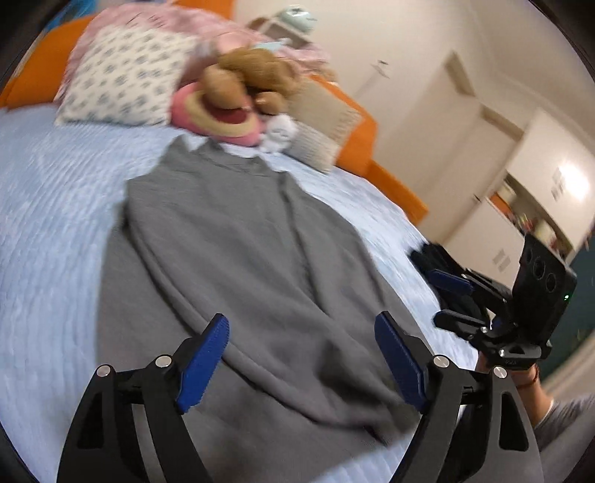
The real-world distance between the spot at x=216, y=428 and the spot at x=442, y=122 is approximately 106.8 inches.
Ranking the spot at x=327, y=235 and the spot at x=442, y=122 by depth, the farther comes out as the spot at x=442, y=122.
The range from the camera to the spot at x=347, y=323 is 10.4 inches.
The spot at x=216, y=428 has a depth from the camera of 4.6 inches.
The spot at x=458, y=123 lies at roughly 70.8 inches from the camera.
From where the picture was taken, the spot at x=126, y=241 is about 7.4 inches away.
